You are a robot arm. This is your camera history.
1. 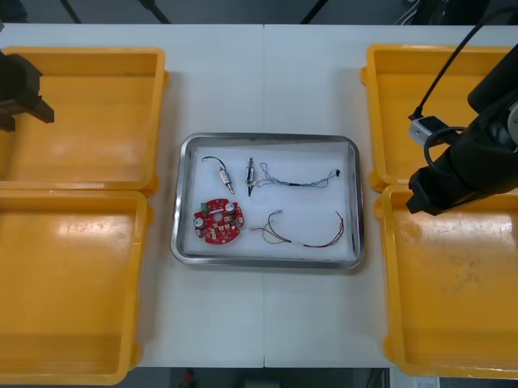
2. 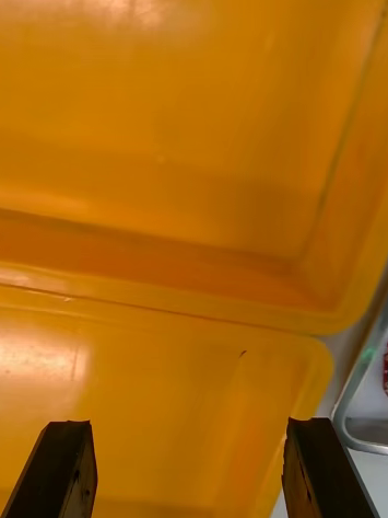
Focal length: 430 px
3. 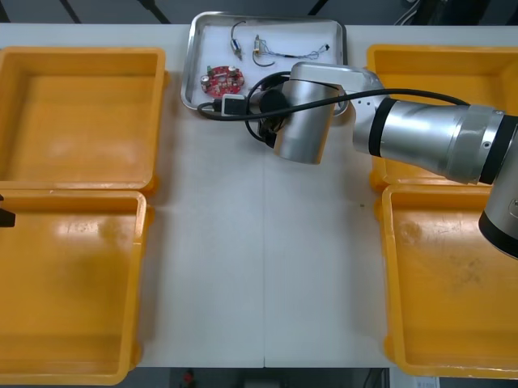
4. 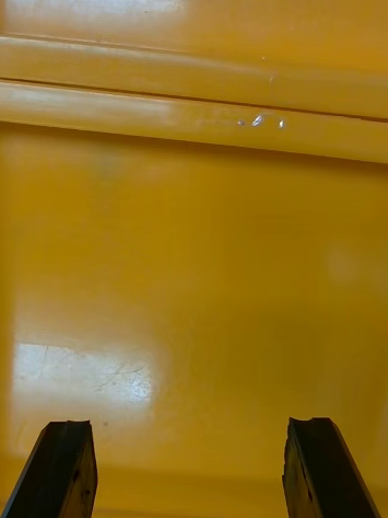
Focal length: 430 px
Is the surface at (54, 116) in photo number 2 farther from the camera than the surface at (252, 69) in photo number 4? yes
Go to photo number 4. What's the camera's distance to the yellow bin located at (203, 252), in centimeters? 24.7 cm
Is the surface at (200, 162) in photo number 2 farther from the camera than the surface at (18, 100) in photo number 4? yes
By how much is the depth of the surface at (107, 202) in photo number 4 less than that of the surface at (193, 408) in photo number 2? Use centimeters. 13.9 cm
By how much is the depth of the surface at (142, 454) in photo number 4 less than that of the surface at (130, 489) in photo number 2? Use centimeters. 10.9 cm
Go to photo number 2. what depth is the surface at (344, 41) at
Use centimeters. 26.0 cm
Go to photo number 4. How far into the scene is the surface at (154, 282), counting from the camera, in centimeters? 25.4 cm
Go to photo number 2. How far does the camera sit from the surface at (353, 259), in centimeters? 25.6 cm
